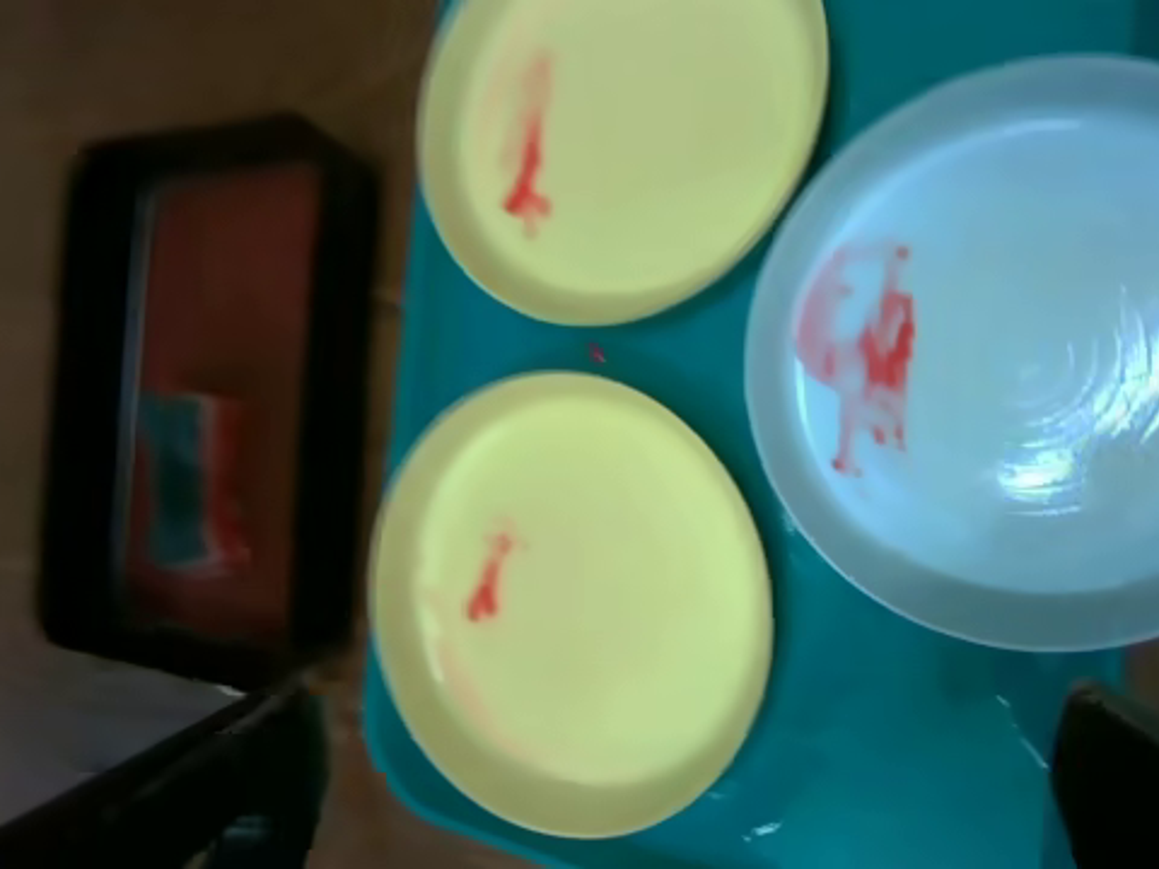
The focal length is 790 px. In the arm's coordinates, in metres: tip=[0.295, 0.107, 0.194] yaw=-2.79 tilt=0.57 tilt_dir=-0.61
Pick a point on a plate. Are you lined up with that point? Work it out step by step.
Plate: at (575, 587)
Where the gripper would land: (882, 549)
Gap right in the image ~ -0.127 m
Gap up in the image ~ -0.023 m
Image right, in the arm's axes = (cos(yaw), sin(yaw)) = (cos(-2.79), sin(-2.79)) = (-0.939, -0.344)
Image up, in the arm's axes = (-sin(yaw), cos(yaw)) = (0.344, -0.939)
Move = gap right * image right + gap up * image up = -0.127 * (-0.939, -0.344) + (-0.023) * (0.344, -0.939) = (0.111, 0.065) m
Goal = tip + move = (0.295, 0.107) + (0.111, 0.065) = (0.406, 0.172) m
Length of the move = sqrt(0.111**2 + 0.065**2) = 0.129 m
Lined up (within 0.02 m)? 0.129 >= 0.02, so no
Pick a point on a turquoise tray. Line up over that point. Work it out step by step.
Turquoise tray: at (884, 773)
Where the gripper would land: (882, 549)
Gap right in the image ~ 0.000 m
Gap up in the image ~ -0.081 m
Image right, in the arm's axes = (cos(yaw), sin(yaw)) = (cos(-2.79), sin(-2.79)) = (-0.939, -0.344)
Image up, in the arm's axes = (-sin(yaw), cos(yaw)) = (0.344, -0.939)
Move = gap right * image right + gap up * image up = 0.000 * (-0.939, -0.344) + (-0.081) * (0.344, -0.939) = (-0.028, 0.076) m
Goal = tip + move = (0.295, 0.107) + (-0.028, 0.076) = (0.267, 0.183) m
Length of the move = sqrt((-0.028)**2 + 0.076**2) = 0.081 m
Already lined up (within 0.02 m)? 0.081 >= 0.02, so no
